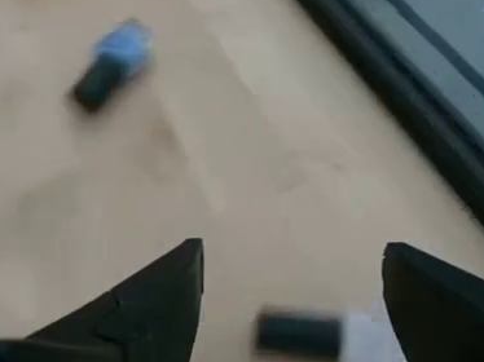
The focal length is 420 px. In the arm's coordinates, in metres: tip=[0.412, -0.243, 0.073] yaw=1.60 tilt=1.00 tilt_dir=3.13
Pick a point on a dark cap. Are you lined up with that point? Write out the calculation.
Dark cap: at (331, 334)
Going straight down, the gripper lands at: (267, 321)
Error right in the image ≈ 0.023 m
Error up in the image ≈ -0.004 m
Image right, in the arm's axes = (cos(yaw), sin(yaw)) = (cos(1.60), sin(1.60)) = (-0.029, 1.000)
Image up, in the arm's axes = (-sin(yaw), cos(yaw)) = (-1.000, -0.029)
Move = error right · image right + error up · image up = 0.023 · (-0.029, 1.000) + (-0.004) · (-1.000, -0.029) = (0.003, 0.023) m
Goal = tip + move = (0.412, -0.243) + (0.003, 0.023) = (0.415, -0.220) m
Length of the move = √(0.003² + 0.023²) = 0.023 m
Lined up (within 0.02 m)? 0.023 ≥ 0.02, so no
